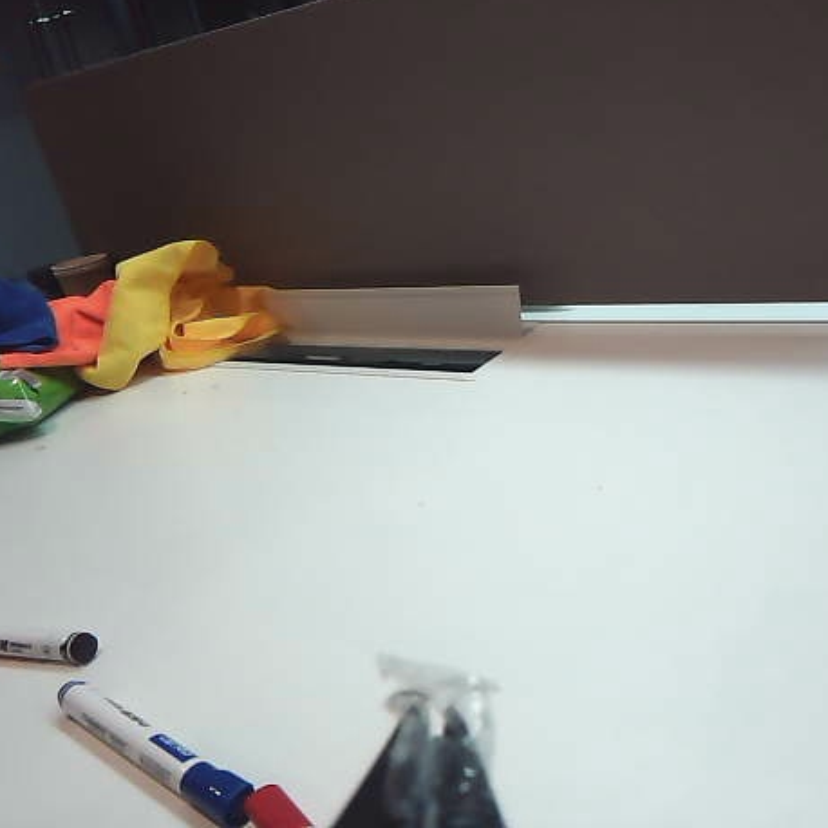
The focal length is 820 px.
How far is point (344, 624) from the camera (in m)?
0.43
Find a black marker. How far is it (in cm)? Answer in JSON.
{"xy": [76, 648], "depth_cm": 43.8}
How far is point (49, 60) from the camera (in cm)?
313.3
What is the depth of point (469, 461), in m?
0.58
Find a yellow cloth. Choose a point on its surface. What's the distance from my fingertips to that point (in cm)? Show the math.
Where the fingertips would meet: at (437, 711), depth ~ 9.6 cm
Yellow cloth: at (176, 304), depth ~ 97.6 cm
Forward = object depth - fingertip depth = 97.6 - 9.6 = 88.0 cm
Right of the fingertips ~ -39.1 cm
Down from the fingertips ~ -14.0 cm
Total distance = sqrt(forward**2 + right**2 + down**2) = sqrt(88.0**2 + (-39.1)**2 + (-14.0)**2) = 97.3 cm
